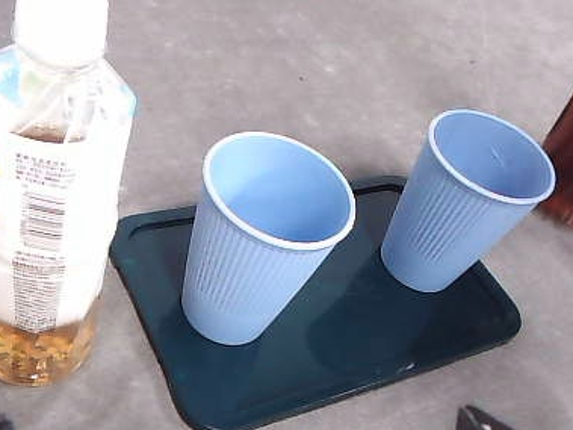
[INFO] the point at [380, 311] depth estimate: 46.6 cm.
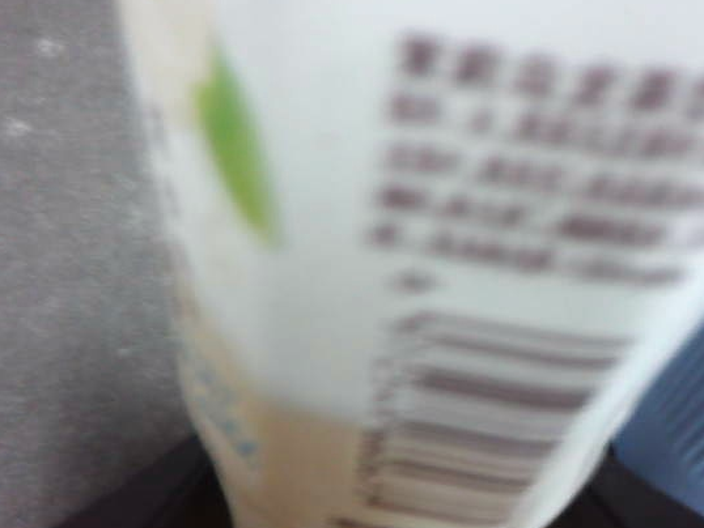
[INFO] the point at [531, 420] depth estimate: 5.5 cm.
